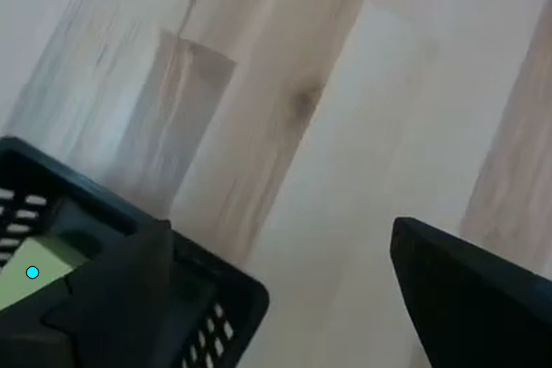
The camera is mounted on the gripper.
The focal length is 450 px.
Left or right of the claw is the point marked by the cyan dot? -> From what I can see, left.
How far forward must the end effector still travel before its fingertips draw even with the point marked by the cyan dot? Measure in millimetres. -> Still 52 mm.
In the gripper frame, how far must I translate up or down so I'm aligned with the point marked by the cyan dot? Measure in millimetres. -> I'd say 44 mm down.
